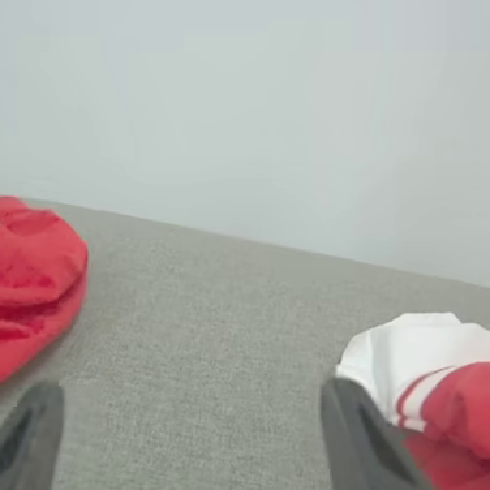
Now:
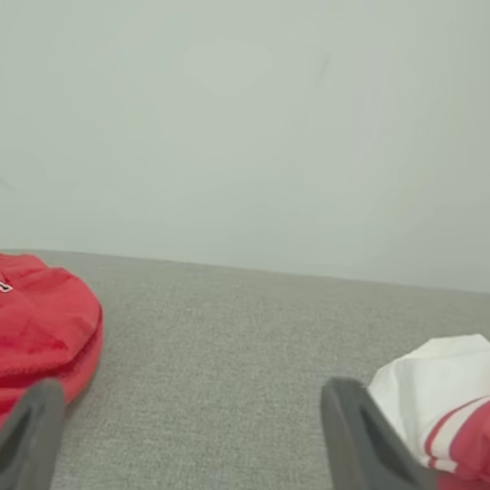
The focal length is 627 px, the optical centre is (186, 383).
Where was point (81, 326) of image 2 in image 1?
[68, 266]
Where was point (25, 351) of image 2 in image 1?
[11, 285]
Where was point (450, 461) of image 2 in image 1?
[420, 420]
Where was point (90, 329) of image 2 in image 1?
[76, 270]
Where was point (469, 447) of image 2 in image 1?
[440, 406]
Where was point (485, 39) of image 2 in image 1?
[478, 33]
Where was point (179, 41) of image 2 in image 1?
out of view
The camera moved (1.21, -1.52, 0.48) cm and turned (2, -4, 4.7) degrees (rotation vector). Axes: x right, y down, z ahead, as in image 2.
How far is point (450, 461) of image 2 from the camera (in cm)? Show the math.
In image 1: (420, 420)
Lens distortion: small
Without the rotation = (420, 420) rotated by (-2, 4, -4.7) degrees = (475, 422)
Parallax in y = 422 − 461 = -39 px
Pixels from centre = 422 − 383 = 39 px
Depth = (focal length × move down − pixels from centre × move ahead) ÷ parallax = (627 × (-1.52) − 39 × 0.48) ÷ (-39) = (-953.04 − 18.72) ÷ (-39) = -971.76 ÷ (-39) = 24.9 cm
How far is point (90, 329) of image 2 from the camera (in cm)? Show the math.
In image 1: (76, 270)
Lens distortion: small
Without the rotation = (76, 270) rotated by (-2, 4, -4.7) degrees = (113, 301)
Parallax in y = 301 − 329 = -28 px
Pixels from centre = 301 − 383 = -82 px
Depth = (focal length × move down − pixels from centre × move ahead) ÷ parallax = (627 × (-1.52) − (-82) × 0.48) ÷ (-28) = (-953.04 − (-39.36)) ÷ (-28) = -913.68 ÷ (-28) = 32.6 cm
